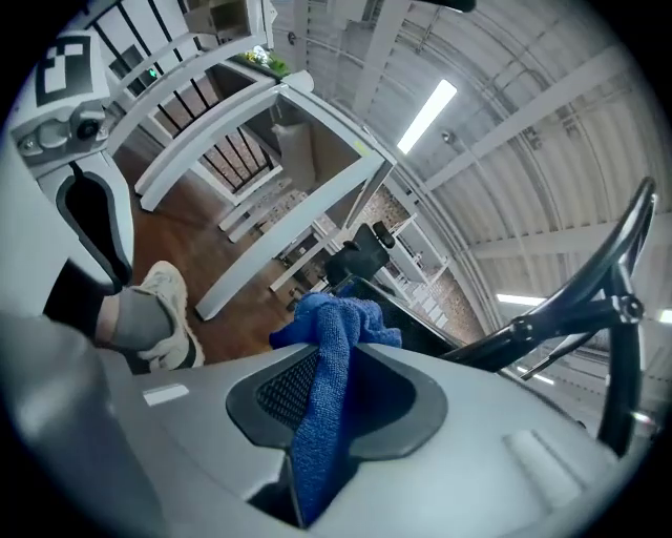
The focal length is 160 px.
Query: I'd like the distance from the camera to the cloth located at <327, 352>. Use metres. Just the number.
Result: 0.095
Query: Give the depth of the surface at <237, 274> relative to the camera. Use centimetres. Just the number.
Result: 38.0
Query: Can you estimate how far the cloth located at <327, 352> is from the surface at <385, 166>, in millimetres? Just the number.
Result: 541
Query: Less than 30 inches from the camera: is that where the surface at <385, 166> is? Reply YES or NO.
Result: YES
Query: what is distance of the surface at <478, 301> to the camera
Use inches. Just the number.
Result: 121.1
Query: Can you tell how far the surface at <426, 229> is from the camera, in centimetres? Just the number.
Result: 293.0
